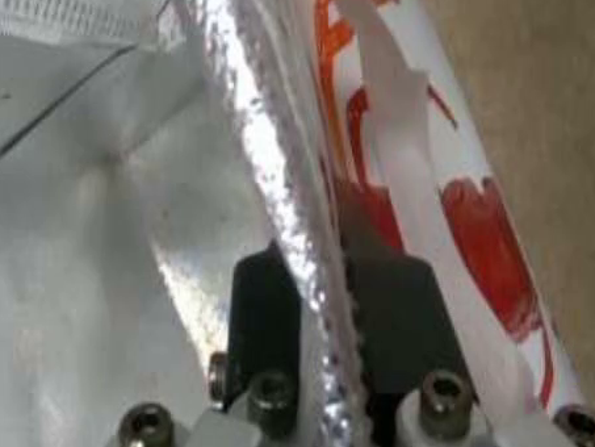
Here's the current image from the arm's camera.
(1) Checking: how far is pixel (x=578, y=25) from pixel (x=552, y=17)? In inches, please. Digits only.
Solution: 1.4
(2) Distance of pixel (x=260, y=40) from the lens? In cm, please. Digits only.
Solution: 9.0
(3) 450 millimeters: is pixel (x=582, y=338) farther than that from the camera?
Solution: yes
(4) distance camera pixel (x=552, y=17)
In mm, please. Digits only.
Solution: 921
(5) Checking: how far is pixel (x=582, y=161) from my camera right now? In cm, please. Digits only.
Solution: 80.0
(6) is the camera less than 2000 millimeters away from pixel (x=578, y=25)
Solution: yes
